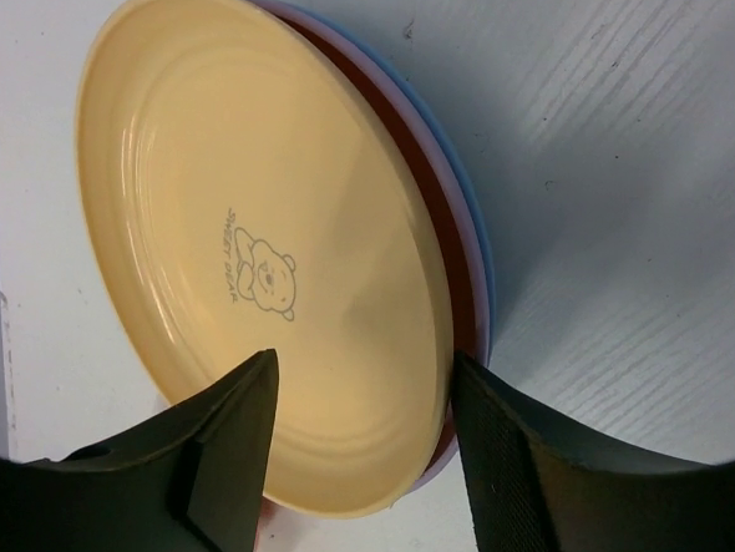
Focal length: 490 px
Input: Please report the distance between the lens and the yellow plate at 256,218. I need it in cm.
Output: Approx. 19.7 centimeters.
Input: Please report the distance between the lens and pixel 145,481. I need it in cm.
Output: Approx. 6.4 centimeters.
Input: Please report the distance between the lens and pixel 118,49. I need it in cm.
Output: Approx. 17.6 centimeters.
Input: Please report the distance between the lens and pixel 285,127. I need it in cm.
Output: Approx. 17.0 centimeters.
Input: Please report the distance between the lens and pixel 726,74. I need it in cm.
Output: Approx. 12.1 centimeters.
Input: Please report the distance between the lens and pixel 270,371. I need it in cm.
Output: Approx. 13.8 centimeters.
